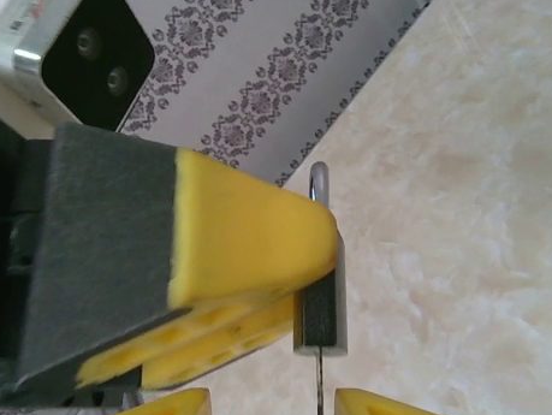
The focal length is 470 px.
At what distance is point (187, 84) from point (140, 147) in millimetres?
549

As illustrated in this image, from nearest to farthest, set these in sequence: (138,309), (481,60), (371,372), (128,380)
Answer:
(138,309)
(128,380)
(371,372)
(481,60)

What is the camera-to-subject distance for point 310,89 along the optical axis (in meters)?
0.707

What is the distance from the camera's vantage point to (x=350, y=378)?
0.404 m

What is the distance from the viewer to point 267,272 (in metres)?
0.097

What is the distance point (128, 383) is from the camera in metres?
0.131

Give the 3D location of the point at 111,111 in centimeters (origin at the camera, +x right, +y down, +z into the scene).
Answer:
(-5.7, -3.3, 16.5)

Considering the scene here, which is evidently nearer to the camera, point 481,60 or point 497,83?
point 497,83

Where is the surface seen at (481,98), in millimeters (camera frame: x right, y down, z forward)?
(211, -112, 492)

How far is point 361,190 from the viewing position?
536 millimetres

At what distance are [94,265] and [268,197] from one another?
0.039 meters

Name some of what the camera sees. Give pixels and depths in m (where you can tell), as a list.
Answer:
- thin key (318, 402)
- padlock (320, 309): 0.104 m

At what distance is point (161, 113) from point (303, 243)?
559 millimetres

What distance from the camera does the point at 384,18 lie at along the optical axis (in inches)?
28.47

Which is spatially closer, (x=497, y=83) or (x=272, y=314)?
(x=272, y=314)

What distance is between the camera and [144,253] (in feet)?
0.305

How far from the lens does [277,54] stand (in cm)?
66.8

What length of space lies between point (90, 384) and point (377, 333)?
33.9cm
